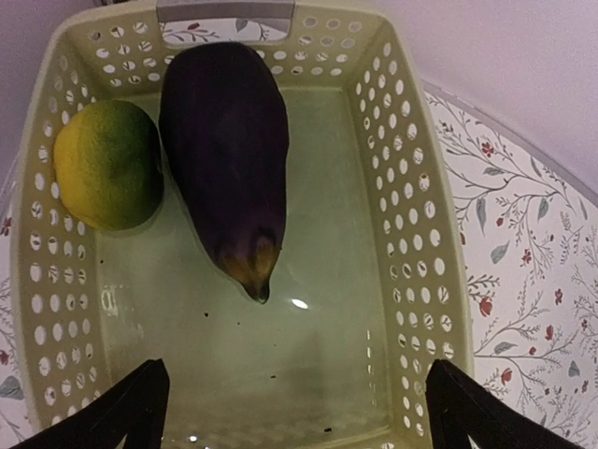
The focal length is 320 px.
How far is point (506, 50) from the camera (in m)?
0.207
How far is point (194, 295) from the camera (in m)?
0.189
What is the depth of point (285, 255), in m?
0.204
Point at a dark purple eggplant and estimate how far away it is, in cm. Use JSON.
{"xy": [229, 151], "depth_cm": 15.1}
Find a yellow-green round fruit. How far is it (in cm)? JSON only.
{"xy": [107, 164], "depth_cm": 13.5}
